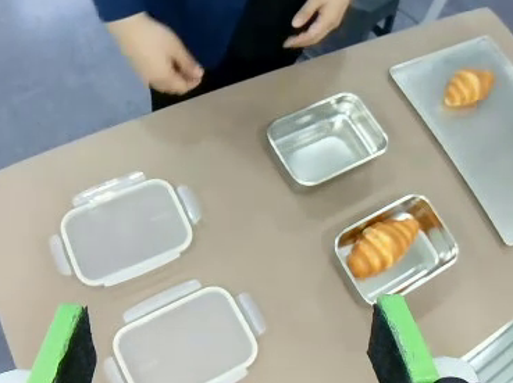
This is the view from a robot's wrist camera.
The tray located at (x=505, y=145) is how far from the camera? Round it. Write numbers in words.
Eighty-nine centimetres.

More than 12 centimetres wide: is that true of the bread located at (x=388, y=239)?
No.

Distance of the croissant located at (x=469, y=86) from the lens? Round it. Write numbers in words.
Eighty-nine centimetres.

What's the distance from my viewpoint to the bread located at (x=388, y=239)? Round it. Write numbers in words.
Seventy-three centimetres.

